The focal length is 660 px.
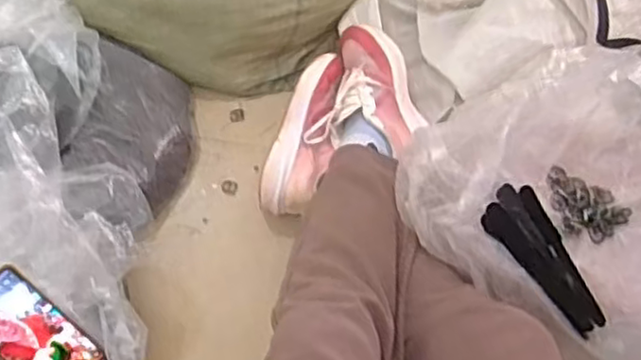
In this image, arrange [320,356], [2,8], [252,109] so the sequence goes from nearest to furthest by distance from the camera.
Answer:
[320,356] < [2,8] < [252,109]

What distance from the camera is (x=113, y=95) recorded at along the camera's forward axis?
33.63 inches

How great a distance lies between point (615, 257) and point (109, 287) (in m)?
0.518

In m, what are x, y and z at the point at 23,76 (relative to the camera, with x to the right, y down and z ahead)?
(-0.303, -0.106, 0.651)

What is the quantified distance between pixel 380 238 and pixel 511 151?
16.1 centimetres

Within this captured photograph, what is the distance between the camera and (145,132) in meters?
0.864

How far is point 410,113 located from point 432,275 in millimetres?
274

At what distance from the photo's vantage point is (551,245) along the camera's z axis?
2.154 ft

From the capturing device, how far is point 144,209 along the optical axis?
28.68 inches

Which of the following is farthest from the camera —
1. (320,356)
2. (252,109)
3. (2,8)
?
(252,109)

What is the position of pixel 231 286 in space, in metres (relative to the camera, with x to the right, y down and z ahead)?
(-0.118, 0.140, 0.855)

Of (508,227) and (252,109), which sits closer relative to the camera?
(508,227)

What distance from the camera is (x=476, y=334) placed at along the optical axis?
1.866 ft

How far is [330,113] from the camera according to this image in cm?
85.8

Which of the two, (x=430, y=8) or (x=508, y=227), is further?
(x=430, y=8)

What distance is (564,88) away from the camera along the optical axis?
696 mm

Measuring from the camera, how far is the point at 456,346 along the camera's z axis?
0.579 meters

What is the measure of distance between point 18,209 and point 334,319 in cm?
34.7

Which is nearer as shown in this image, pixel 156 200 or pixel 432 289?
pixel 432 289

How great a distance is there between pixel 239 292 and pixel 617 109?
493 mm

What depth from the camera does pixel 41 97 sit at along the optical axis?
661 mm

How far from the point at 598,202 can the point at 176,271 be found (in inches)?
20.24

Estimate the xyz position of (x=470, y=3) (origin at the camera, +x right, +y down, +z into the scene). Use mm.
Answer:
(215, -256, 963)
